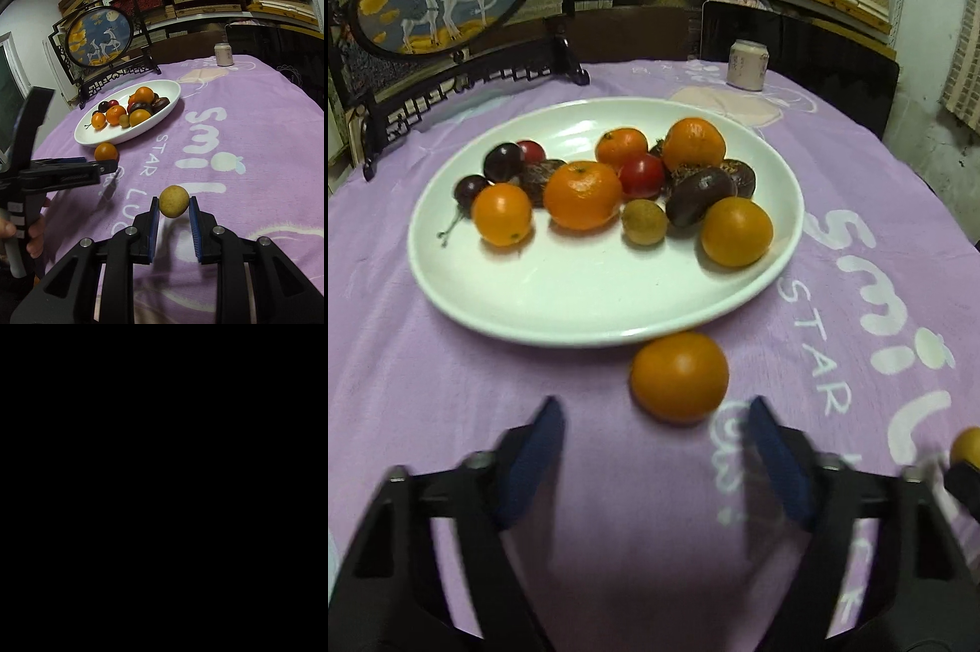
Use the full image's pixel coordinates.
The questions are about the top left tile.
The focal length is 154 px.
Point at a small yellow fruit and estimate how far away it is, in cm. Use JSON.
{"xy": [174, 201], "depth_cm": 11.0}
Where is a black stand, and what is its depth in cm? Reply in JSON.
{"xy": [99, 45], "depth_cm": 44.5}
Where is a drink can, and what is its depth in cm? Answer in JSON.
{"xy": [224, 54], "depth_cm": 42.3}
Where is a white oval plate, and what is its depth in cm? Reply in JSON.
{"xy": [90, 137], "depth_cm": 29.8}
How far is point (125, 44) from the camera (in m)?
0.484
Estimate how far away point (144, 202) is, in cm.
16.5
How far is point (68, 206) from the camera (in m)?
0.187
